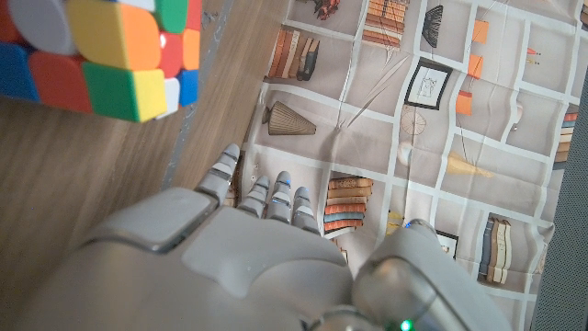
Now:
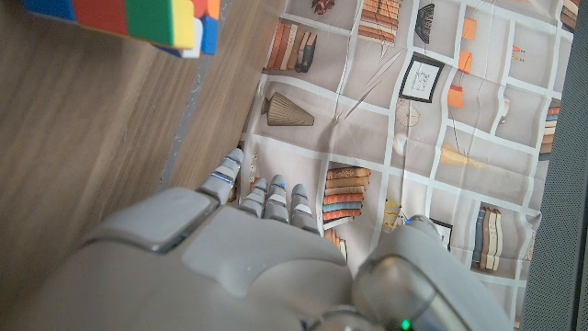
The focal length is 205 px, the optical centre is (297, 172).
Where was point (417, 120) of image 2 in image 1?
[423, 128]
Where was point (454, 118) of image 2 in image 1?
[462, 125]
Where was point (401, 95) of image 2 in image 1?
[406, 101]
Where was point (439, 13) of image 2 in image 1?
[448, 15]
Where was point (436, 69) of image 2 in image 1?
[444, 74]
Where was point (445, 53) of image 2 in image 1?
[453, 58]
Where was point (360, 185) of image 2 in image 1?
[362, 195]
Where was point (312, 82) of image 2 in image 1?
[314, 90]
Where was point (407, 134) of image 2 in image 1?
[412, 143]
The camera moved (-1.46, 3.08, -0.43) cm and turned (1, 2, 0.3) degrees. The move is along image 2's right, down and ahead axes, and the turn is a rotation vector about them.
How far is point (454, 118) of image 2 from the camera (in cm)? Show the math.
Same point in image 1: (462, 125)
Lens distortion: small
Without the rotation = (462, 125) rotated by (-1, -2, -0.3) degrees = (450, 129)
Parallax in y = 129 - 118 = 11 px
Pixels from centre = 129 - 172 = -43 px
Depth = (focal length * move down - pixels from centre * move ahead) / parallax = (205 * 3.08 - (-43) * (-0.43)) / 11 = (631.4 - 18.49) / 11 = 612.91 / 11 = 55.7 cm
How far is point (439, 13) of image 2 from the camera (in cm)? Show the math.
Same point in image 1: (448, 15)
Lens distortion: small, but non-square pixels can throw off triangulation
Depth: about 57.4 cm
